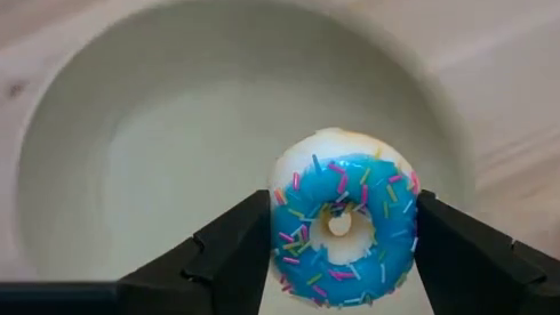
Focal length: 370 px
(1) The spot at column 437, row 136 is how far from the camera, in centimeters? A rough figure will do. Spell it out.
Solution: Seventeen centimetres.
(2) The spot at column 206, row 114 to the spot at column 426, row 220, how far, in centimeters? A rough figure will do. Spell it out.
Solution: Eleven centimetres.
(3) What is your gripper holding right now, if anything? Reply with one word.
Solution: Donut
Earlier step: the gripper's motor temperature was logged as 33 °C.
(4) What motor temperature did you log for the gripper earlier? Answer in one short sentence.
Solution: The gripper's motor temperature was logged as 33 °C.
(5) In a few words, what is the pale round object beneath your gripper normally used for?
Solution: Holding or serving food
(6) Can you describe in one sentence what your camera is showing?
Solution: A black gripper holds a donut with blue icing and colourful sprinkles above a blurry, pale round dish on a light wooden surface.
